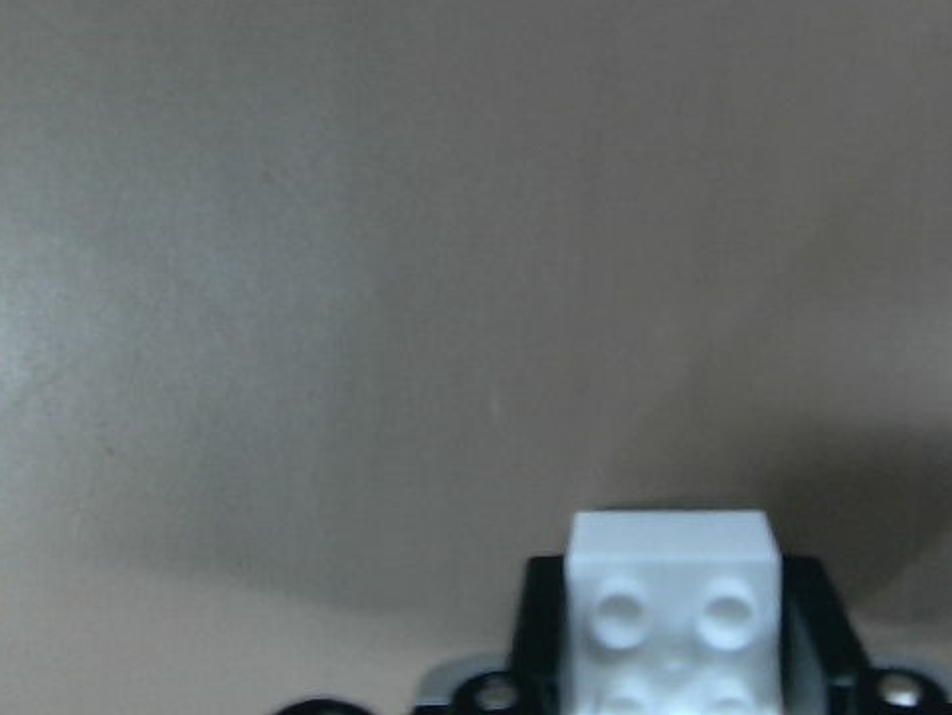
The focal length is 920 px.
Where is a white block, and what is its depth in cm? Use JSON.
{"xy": [673, 591], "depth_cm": 13.8}
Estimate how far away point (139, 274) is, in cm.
15.9
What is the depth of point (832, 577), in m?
0.159
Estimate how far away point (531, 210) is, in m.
0.155
